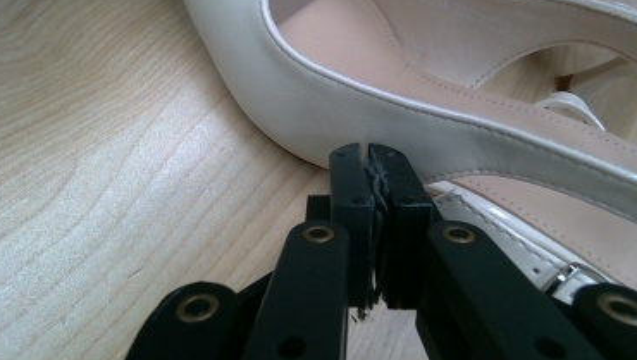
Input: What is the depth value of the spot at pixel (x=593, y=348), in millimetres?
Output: Around 47 mm.
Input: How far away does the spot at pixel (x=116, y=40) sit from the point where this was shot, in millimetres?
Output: Around 127 mm.
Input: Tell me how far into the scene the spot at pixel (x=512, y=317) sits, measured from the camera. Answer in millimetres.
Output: Around 52 mm.
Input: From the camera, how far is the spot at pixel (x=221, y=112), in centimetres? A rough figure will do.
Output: Around 13 cm.
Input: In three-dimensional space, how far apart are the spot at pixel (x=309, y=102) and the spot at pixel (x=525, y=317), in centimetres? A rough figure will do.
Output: Around 7 cm.
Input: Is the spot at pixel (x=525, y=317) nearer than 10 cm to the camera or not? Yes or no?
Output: Yes.
